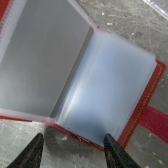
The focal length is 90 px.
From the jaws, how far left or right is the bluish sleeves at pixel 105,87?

3.2 cm to the right

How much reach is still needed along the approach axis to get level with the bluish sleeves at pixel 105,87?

around 1.9 cm

